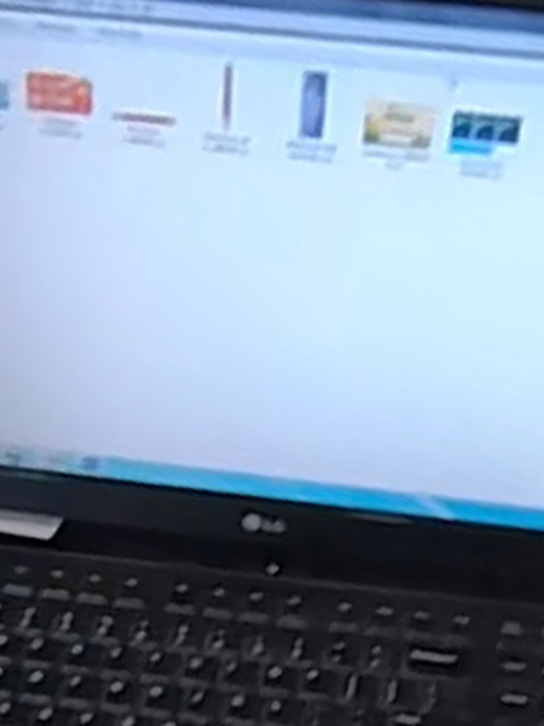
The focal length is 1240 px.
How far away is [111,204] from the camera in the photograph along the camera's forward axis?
55.3cm

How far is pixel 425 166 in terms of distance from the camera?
20.28 inches

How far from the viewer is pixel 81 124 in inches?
20.77

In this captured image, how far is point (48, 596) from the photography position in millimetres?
632

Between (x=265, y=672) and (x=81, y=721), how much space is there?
0.090 metres

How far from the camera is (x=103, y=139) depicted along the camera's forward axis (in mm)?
531

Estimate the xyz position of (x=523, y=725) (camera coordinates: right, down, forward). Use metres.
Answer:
(0.117, 0.169, 0.567)

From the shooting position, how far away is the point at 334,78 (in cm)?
50.5

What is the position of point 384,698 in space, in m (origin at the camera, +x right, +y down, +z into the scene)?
(0.054, 0.160, 0.582)

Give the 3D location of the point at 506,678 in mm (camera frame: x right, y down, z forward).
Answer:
(114, 153, 589)

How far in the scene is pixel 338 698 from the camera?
0.583 meters

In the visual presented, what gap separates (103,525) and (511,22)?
33.7 cm

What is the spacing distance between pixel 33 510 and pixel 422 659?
0.223 metres

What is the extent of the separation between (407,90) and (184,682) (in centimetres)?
29.3

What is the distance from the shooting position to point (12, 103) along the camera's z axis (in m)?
0.528

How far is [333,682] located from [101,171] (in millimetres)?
262

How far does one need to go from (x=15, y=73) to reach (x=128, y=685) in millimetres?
284

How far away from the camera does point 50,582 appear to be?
2.100ft
